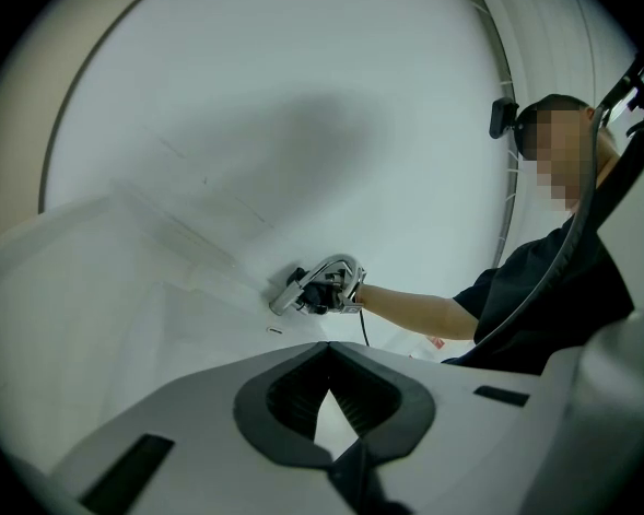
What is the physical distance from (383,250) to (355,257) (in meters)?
0.13

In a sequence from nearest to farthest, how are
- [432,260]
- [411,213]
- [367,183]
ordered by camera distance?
[367,183]
[411,213]
[432,260]

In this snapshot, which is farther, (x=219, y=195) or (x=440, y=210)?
(x=440, y=210)

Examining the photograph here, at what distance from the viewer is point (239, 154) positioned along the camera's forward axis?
1.022 ft

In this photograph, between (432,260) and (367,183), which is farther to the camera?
(432,260)

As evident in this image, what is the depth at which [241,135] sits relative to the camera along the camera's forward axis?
291 millimetres

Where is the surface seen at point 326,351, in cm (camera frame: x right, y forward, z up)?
(0.2, 9.5, -5.9)

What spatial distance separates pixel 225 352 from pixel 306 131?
0.57m

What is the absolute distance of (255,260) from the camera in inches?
17.85

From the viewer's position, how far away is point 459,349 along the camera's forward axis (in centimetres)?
77.0

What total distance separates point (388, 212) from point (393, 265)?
25.9cm

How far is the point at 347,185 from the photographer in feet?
1.48

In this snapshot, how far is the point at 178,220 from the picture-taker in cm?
31.2

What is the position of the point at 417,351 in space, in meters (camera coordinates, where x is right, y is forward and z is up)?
(0.633, 0.914, -0.631)

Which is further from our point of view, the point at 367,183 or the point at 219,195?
the point at 367,183

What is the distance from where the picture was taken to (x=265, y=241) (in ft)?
1.44

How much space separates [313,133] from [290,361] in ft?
1.47

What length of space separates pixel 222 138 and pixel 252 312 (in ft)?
1.36

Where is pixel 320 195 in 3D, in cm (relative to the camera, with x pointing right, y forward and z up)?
(-0.4, 43.6, 17.1)

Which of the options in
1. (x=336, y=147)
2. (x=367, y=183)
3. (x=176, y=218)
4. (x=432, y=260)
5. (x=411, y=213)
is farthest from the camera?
(x=432, y=260)

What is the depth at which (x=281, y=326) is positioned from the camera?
18.10 inches

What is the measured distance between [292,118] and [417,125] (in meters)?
0.43

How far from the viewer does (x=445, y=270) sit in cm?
100.7
